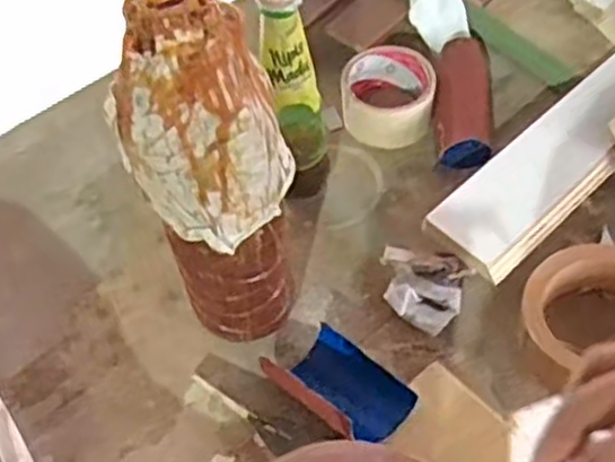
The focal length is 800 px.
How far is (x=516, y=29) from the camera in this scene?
79.6 cm

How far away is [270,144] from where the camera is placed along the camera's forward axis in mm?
508

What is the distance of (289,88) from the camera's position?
2.093 feet

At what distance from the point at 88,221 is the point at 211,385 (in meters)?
0.21

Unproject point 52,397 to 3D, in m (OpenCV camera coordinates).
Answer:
(-0.200, 0.131, 0.643)

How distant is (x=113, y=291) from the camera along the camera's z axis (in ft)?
2.29

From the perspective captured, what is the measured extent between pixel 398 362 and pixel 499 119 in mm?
280

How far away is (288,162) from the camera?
542 millimetres

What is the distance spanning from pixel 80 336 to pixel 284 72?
0.27 metres

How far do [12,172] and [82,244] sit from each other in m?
0.11

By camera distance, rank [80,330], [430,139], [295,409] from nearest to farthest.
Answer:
[295,409] < [80,330] < [430,139]

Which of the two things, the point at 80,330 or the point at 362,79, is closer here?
the point at 80,330

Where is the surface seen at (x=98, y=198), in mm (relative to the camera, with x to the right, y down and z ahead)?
(-191, -29, 755)

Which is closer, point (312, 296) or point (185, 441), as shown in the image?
point (185, 441)

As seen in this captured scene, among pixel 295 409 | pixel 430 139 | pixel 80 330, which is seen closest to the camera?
pixel 295 409

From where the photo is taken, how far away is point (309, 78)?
0.64 m

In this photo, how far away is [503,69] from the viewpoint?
809 millimetres

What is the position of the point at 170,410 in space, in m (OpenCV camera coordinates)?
(-0.107, 0.141, 0.632)

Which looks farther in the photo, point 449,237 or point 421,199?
point 421,199

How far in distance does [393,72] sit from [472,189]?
0.18 meters

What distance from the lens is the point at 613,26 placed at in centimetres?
78.8

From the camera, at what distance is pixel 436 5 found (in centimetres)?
81.8

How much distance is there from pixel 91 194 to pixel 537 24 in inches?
18.26
